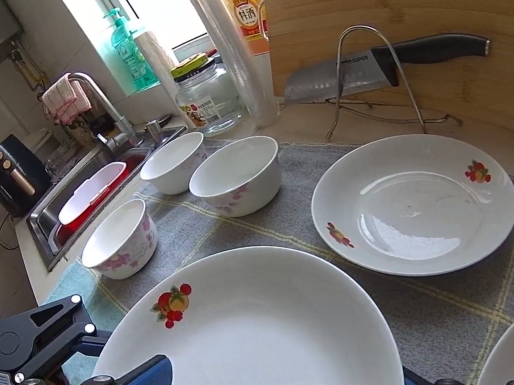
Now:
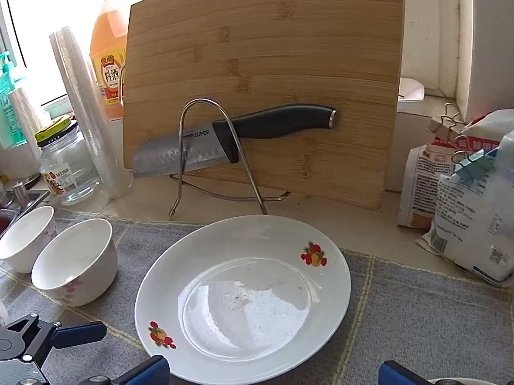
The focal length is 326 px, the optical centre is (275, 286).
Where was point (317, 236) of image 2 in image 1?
[480, 155]
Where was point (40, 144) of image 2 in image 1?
[177, 79]
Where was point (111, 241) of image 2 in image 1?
[276, 155]
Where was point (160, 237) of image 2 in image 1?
[321, 155]
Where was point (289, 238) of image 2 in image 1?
[453, 156]
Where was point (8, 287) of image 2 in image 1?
[152, 209]
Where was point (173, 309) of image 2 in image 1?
[346, 214]
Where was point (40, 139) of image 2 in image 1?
[178, 75]
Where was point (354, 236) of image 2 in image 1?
[507, 162]
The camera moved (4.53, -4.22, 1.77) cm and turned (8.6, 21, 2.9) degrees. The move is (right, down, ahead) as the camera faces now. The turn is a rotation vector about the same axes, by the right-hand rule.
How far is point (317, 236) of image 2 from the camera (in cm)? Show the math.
Same point in image 1: (480, 155)
Lens distortion: too large to triangulate
Depth by eye ~ 29.0 cm
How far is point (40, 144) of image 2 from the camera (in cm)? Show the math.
Same point in image 1: (177, 79)
Lens distortion: too large to triangulate
Depth by eye ~ 40.7 cm
